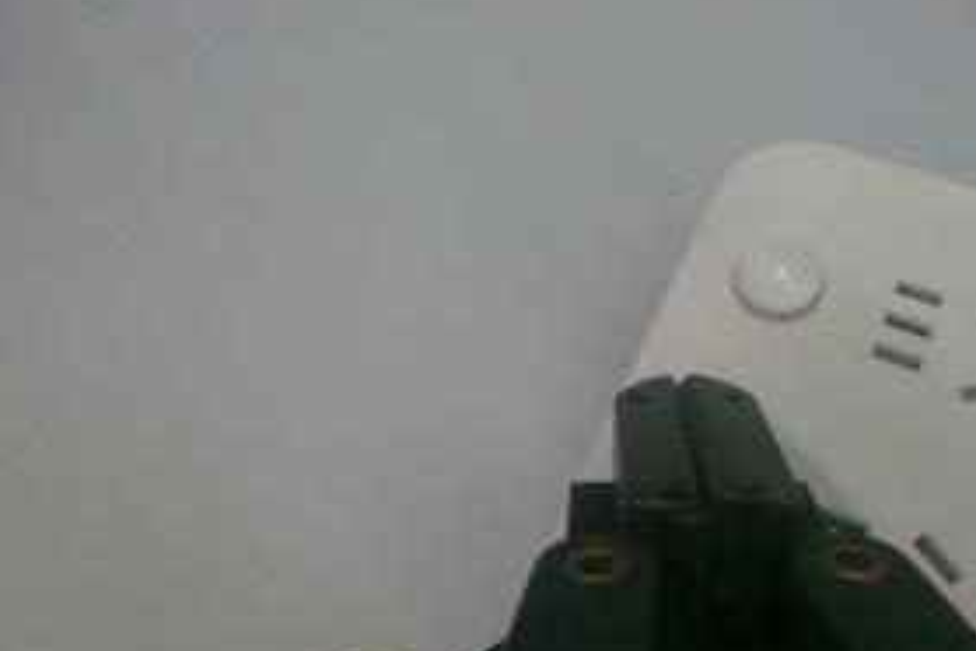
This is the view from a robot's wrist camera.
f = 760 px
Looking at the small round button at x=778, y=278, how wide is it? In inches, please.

0.6 in or so.

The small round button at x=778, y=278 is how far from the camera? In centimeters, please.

The small round button at x=778, y=278 sits about 12.7 cm away.

